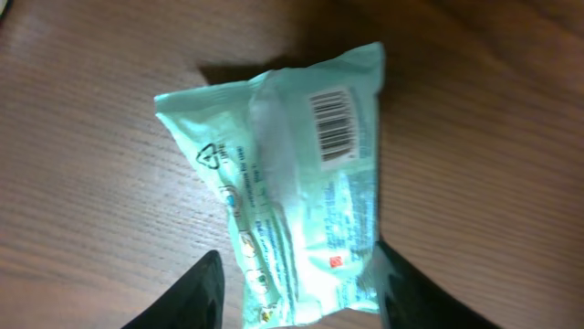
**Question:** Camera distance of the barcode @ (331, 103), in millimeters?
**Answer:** Its depth is about 101 mm.

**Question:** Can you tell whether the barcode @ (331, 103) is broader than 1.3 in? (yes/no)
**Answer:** no

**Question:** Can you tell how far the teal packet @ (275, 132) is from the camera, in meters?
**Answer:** About 0.098 m.

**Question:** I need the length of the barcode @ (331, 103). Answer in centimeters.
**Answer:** 2.5 cm.

